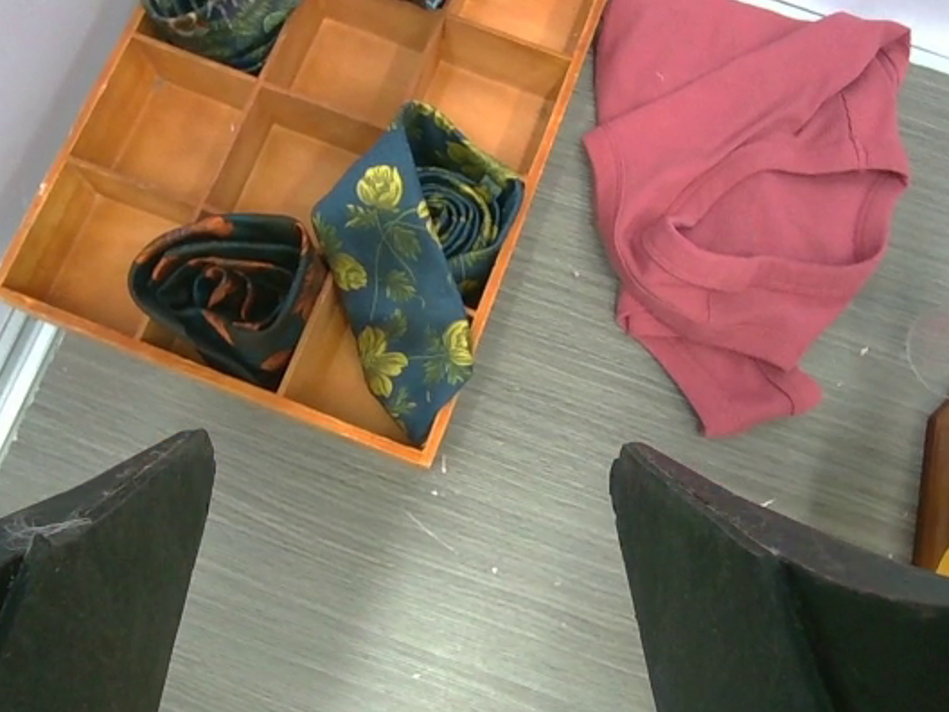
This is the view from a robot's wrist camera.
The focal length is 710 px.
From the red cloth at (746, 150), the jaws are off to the left as seen in the photo.
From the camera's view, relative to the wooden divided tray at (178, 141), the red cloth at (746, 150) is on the right.
